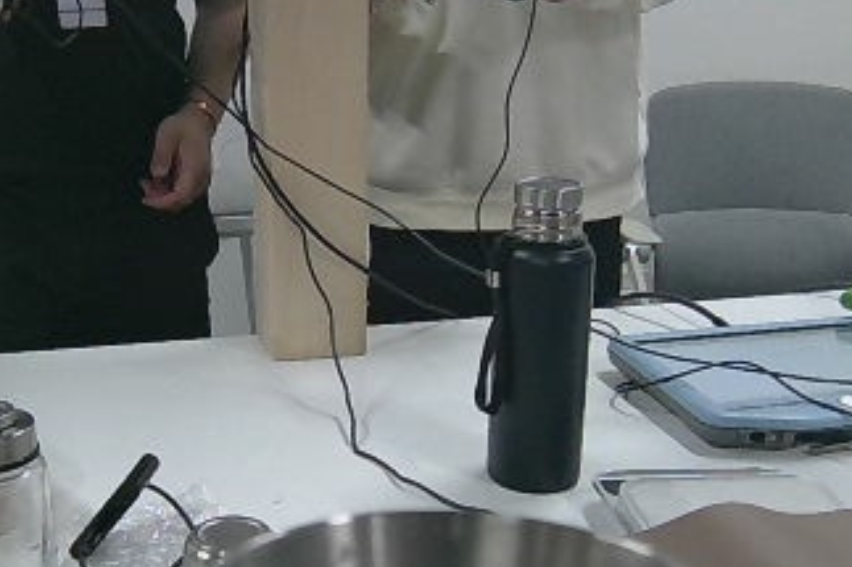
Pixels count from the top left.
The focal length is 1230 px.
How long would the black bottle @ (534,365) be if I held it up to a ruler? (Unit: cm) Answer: I'd put the black bottle @ (534,365) at 22.7 cm.
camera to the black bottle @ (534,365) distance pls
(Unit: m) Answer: About 0.874 m.
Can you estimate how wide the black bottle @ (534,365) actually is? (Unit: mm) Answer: Roughly 67 mm.
